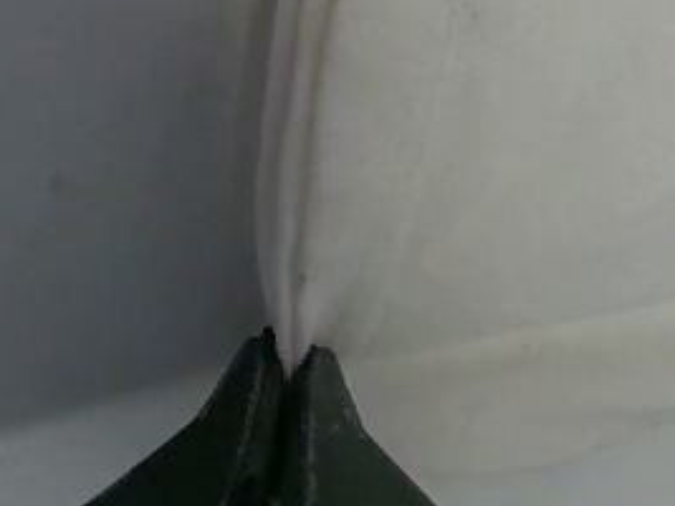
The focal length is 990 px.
> How far is point (554, 226) from me, looking through this camera?
[A] 3.9 cm
[B] 8.0 cm
[C] 16.5 cm
[D] 1.9 cm
C
> Which is nearer to the camera, would you say: point (36, 104) or point (557, 213)?
[A] point (36, 104)
[B] point (557, 213)
A
> Point (127, 370) — depth?
[A] 15.2 cm
[B] 32.5 cm
[C] 22.2 cm
[D] 10.4 cm
A
